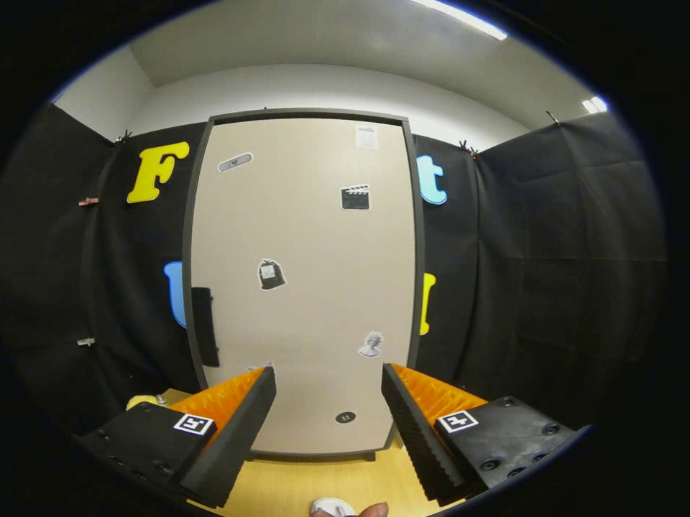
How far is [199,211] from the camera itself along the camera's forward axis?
1.032 feet

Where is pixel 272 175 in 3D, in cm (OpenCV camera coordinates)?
(-10.8, -14.6, 32.6)

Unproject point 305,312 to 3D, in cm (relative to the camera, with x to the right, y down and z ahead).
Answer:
(-5.8, 9.1, 33.2)

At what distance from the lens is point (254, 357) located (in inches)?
12.59

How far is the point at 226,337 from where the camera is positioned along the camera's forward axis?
1.034ft

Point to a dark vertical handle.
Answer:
[204,324]

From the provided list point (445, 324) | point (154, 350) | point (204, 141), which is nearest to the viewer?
point (204, 141)

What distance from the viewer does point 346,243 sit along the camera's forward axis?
339mm

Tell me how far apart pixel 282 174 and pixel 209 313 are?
26.9 centimetres

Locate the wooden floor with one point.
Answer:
(323, 481)

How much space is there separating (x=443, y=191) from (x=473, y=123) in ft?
2.180

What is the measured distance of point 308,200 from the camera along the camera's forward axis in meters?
0.332

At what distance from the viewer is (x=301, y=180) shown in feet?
1.085

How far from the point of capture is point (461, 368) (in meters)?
0.865

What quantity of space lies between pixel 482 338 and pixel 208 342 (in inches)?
38.21

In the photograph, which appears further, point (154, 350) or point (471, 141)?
point (471, 141)

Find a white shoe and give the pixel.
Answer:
(332,508)

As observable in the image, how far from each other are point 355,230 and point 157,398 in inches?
26.75

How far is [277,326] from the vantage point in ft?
1.069

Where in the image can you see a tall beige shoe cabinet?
[303,287]

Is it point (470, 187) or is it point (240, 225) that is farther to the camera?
point (470, 187)
